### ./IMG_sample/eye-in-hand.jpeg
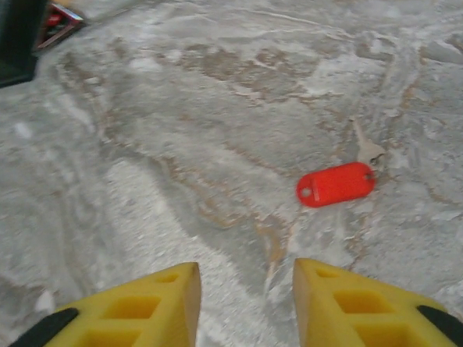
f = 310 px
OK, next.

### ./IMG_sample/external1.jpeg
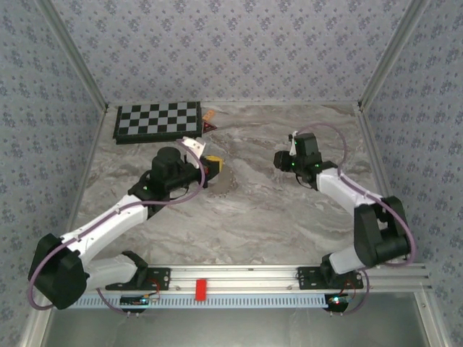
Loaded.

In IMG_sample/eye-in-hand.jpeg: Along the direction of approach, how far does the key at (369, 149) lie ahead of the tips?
10.8 centimetres
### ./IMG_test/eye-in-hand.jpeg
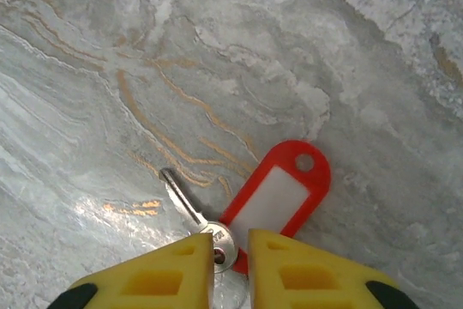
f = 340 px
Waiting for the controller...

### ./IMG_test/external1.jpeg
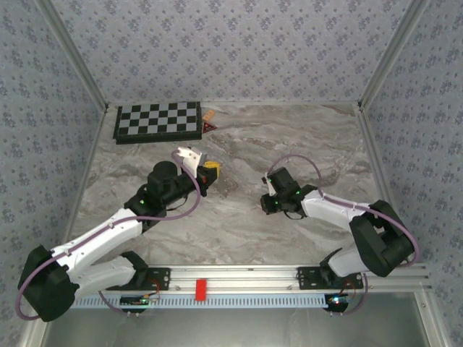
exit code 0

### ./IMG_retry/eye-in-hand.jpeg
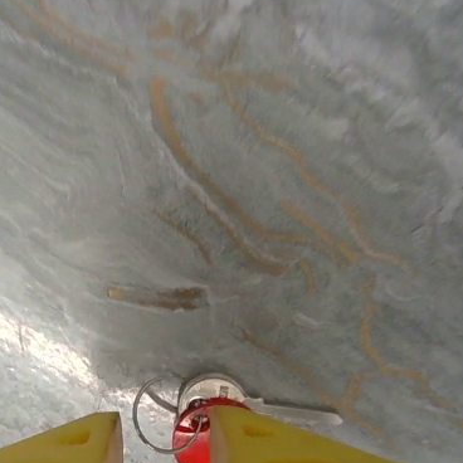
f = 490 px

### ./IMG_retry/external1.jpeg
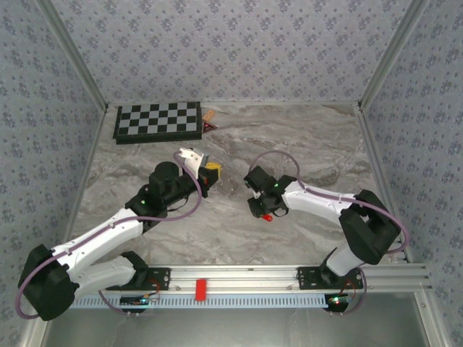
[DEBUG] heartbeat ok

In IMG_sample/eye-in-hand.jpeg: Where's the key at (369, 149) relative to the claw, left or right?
Right
